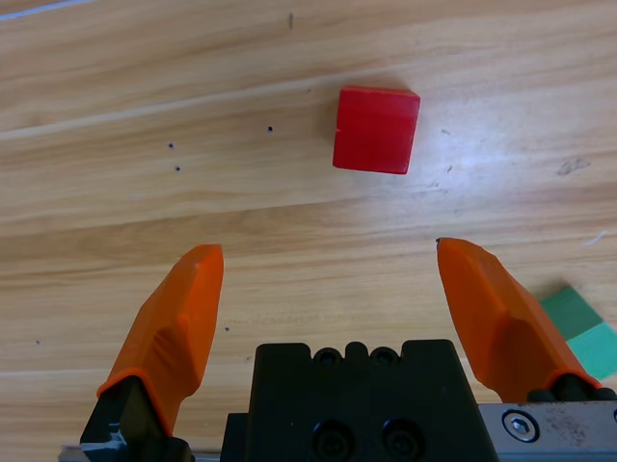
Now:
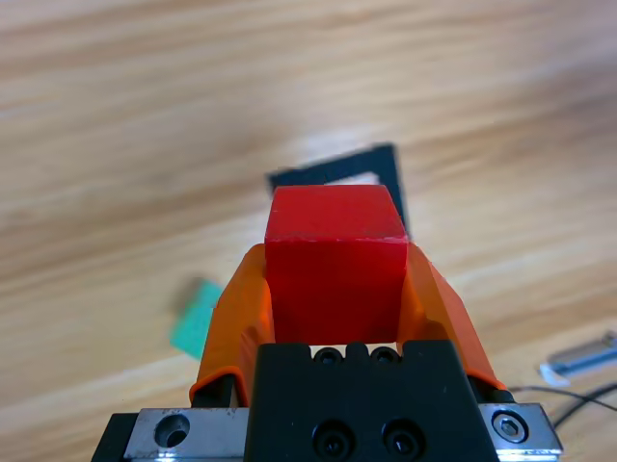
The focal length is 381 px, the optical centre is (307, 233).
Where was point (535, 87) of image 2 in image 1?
out of view
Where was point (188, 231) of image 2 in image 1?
[574, 228]
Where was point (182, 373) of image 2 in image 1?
hidden
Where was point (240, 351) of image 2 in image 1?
on the gripper
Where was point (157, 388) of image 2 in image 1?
hidden
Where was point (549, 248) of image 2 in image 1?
out of view
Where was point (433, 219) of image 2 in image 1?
out of view
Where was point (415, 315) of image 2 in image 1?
on the gripper
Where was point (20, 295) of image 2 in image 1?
[361, 265]
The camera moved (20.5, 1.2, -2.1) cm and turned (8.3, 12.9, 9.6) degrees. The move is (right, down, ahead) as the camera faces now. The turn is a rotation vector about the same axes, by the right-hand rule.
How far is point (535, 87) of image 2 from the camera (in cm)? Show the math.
Same point in image 1: out of view, so can't triangulate
Depth by eye ~ 29.6 cm
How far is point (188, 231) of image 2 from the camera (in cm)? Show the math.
Same point in image 1: (574, 228)
Lens distortion: small
Corrected for the turn = (574, 228) rotated by (-8.3, -12.9, -9.6) degrees = (463, 248)
Disparity in x = 463 - 188 = 275 px
Pixels from centre = 463 - 307 = 156 px
Depth = (focal length * move right - pixels from centre * move ahead) / disparity = (381 * 20.5 - 156 * (-2.1)) / 275 = (7810.5 - (-327.6)) / 275 = 8138.1 / 275 = 29.6 cm
